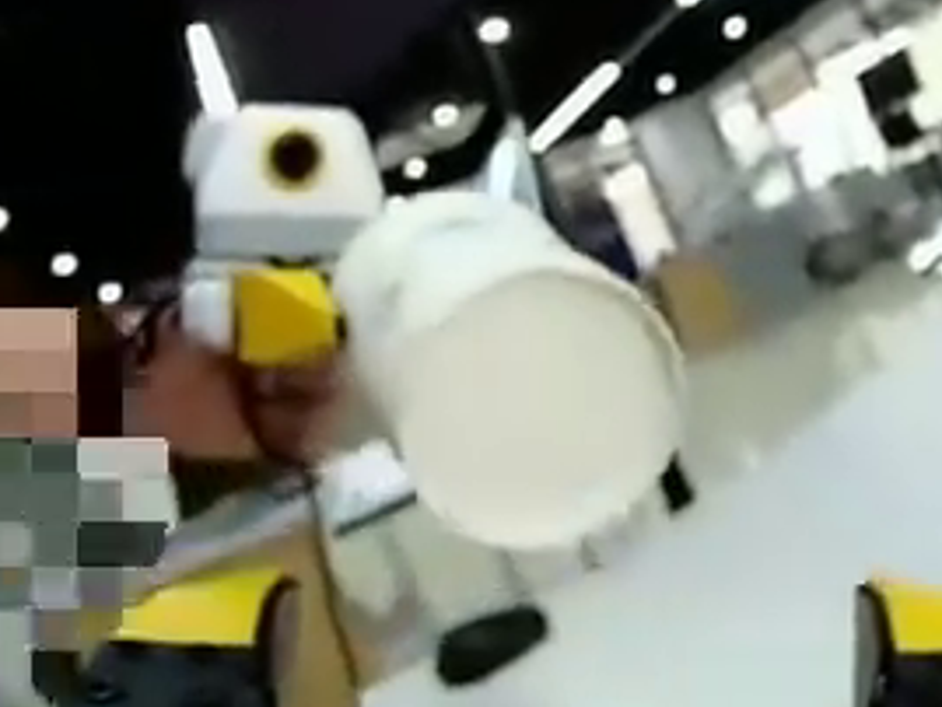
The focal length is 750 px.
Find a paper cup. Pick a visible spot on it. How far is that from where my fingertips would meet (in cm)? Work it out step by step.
Where the fingertips would meet: at (628, 563), depth ≈ 12.8 cm
Paper cup: at (516, 369), depth ≈ 12.2 cm
Forward = object depth − fingertip depth = 12.2 − 12.8 = -0.6 cm
Right of the fingertips ≈ -1.9 cm
Down from the fingertips ≈ -3.7 cm
Straight-line distance = √(forward² + right² + down²) = √((-0.6)² + (-1.9)² + (-3.7)²) = 4.2 cm
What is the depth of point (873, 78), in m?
4.44
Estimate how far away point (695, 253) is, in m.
5.26
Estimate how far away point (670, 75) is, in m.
5.35
